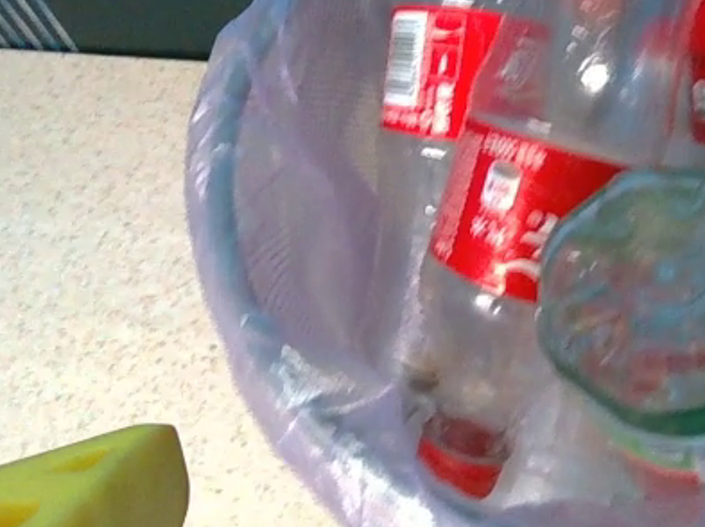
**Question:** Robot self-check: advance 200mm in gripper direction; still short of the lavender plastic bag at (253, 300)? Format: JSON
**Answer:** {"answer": false}

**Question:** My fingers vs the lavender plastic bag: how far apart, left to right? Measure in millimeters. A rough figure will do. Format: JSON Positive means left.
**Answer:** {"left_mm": 53}

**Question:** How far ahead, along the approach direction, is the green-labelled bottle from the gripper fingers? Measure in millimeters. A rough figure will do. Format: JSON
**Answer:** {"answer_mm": 51}

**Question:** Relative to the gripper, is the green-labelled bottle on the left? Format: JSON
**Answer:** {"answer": false}

